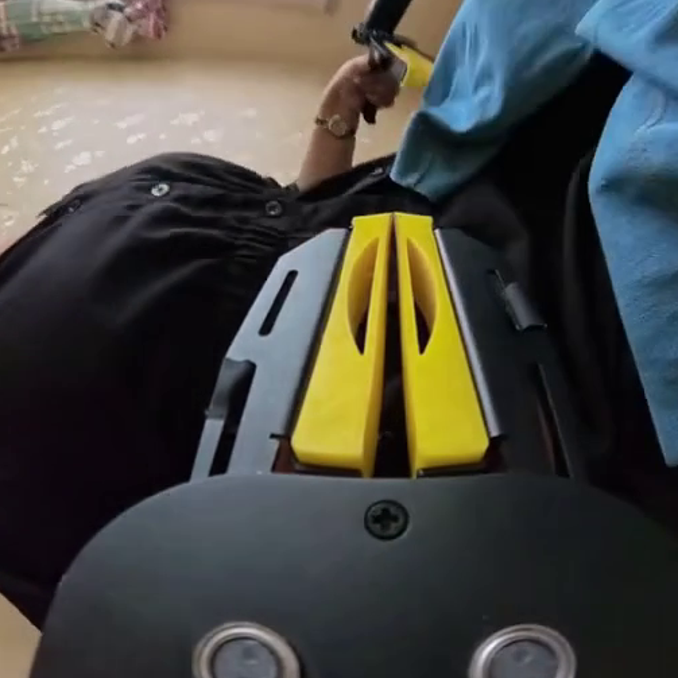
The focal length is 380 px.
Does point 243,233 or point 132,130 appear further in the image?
point 132,130

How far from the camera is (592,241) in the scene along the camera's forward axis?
14.5 cm

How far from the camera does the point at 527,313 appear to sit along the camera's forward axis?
0.08 meters

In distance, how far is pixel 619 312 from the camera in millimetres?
124

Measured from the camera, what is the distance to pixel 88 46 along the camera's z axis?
117.2cm

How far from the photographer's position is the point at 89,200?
279 millimetres

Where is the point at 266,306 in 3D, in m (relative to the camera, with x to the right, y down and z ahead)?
(-0.018, -0.007, 0.091)

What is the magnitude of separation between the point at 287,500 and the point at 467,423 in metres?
0.03

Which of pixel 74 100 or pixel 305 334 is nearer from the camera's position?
pixel 305 334

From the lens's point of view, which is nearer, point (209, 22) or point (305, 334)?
point (305, 334)

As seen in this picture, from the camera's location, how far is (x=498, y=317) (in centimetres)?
8.1

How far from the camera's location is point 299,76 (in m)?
1.26

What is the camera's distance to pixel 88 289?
20.9cm

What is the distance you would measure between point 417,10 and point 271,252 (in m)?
1.53

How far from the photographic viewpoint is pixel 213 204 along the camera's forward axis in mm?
284

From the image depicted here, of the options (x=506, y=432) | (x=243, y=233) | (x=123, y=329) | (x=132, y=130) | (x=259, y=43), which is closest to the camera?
(x=506, y=432)

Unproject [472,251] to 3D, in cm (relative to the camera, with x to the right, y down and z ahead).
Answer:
(3.7, -2.3, 9.7)

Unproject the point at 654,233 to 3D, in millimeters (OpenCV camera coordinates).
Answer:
(118, -32, 105)

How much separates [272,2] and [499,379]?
171.0cm

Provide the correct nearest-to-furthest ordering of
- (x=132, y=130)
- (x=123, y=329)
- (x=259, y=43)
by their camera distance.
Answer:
(x=123, y=329), (x=132, y=130), (x=259, y=43)

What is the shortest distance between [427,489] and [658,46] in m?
0.16

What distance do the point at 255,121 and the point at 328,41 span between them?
0.64 meters

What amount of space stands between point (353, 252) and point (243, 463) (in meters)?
0.06
